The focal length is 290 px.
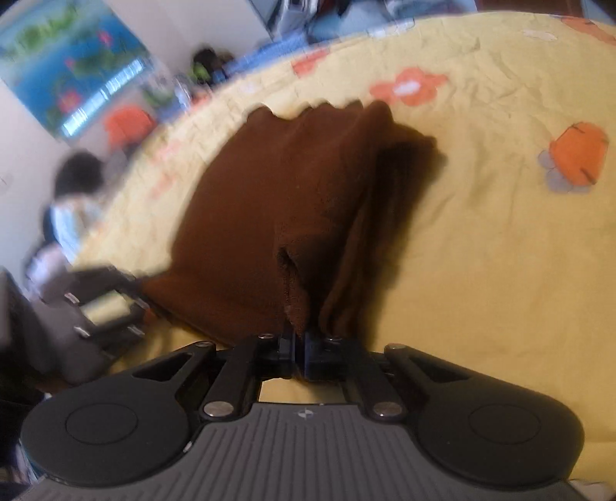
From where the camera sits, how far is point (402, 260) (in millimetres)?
158

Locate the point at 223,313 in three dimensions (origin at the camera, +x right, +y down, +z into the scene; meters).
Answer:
(-0.048, 0.033, 0.164)

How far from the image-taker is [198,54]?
225.8cm

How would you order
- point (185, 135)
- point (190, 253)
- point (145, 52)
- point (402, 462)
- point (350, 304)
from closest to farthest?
1. point (402, 462)
2. point (350, 304)
3. point (190, 253)
4. point (185, 135)
5. point (145, 52)

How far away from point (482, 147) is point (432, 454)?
205 millimetres

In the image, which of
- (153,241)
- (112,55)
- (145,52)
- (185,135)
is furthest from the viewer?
(145,52)

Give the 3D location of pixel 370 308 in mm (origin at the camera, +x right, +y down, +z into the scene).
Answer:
(36, 27, 149)

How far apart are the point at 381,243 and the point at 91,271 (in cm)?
25.4

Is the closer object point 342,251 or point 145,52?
point 342,251

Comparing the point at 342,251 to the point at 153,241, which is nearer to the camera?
the point at 342,251

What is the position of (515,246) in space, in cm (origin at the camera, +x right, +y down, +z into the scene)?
(11.5, -0.6, 12.5)

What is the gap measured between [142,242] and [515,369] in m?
0.456

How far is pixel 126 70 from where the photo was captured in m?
1.771

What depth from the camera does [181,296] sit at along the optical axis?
193 mm

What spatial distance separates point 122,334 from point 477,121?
13.30 inches

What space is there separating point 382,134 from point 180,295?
0.177 m

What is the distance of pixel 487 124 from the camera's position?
0.178 metres

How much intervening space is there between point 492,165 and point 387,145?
0.077 metres

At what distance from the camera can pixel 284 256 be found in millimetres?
132

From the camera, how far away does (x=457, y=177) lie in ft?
0.554

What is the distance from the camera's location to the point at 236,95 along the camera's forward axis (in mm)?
585

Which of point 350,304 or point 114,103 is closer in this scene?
point 350,304

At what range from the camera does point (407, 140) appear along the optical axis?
0.566 ft
